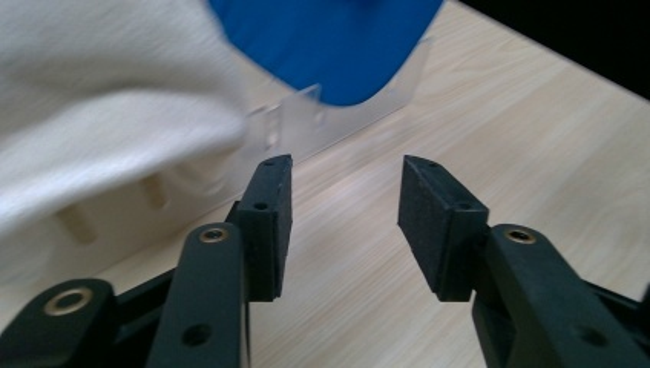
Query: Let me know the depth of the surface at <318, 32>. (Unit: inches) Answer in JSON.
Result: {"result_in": 8.1}
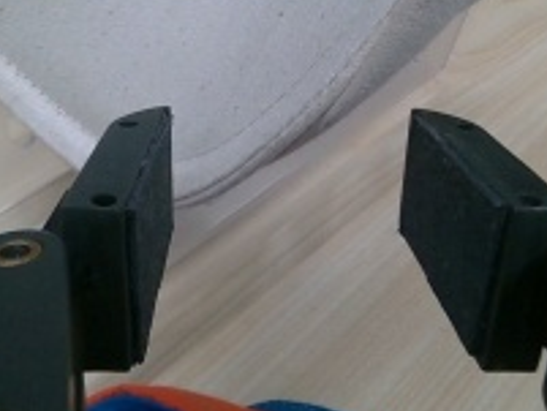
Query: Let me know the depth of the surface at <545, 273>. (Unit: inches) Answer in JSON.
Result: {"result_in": 3.2}
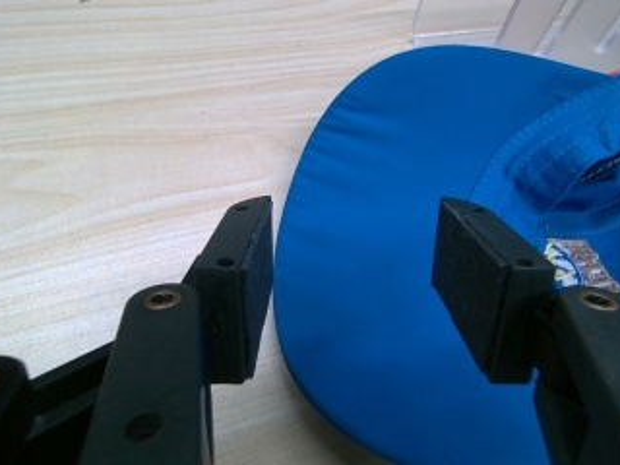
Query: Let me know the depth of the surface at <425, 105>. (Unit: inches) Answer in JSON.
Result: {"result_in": 6.9}
